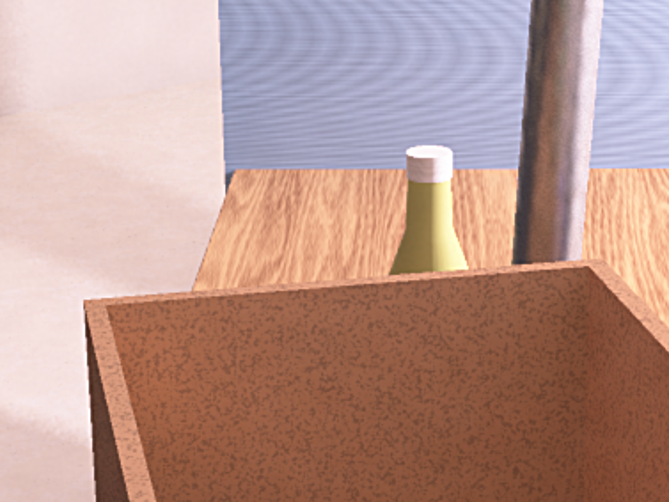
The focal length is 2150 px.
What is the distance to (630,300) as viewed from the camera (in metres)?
1.180

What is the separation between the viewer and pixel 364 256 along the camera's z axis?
1.945 m

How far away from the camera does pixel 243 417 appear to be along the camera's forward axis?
1226mm

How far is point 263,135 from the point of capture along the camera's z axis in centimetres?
220.2

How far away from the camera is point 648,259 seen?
1.921 metres

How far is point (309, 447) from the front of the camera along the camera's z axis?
48.79 inches
